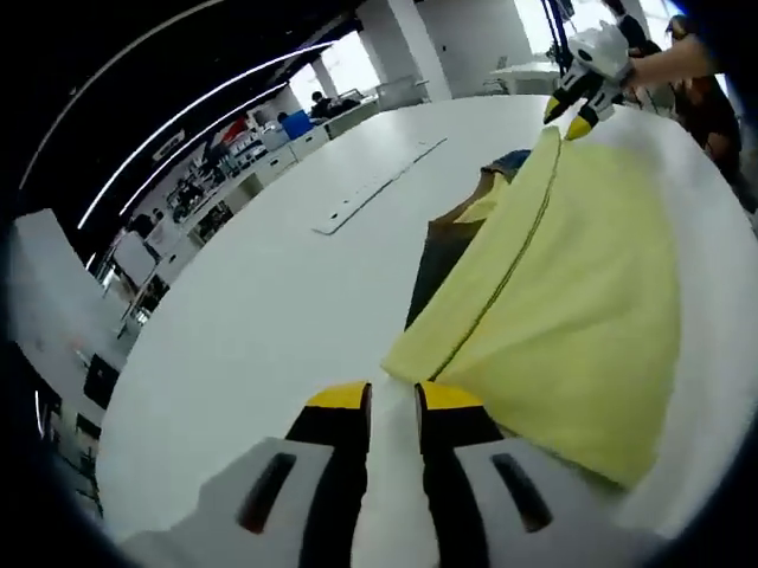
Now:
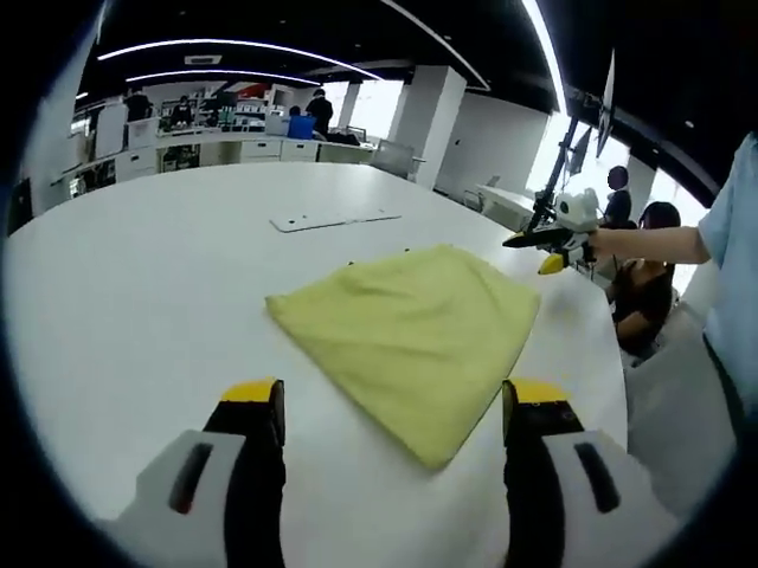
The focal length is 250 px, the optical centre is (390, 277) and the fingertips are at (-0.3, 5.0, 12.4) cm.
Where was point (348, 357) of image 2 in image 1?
[499, 378]
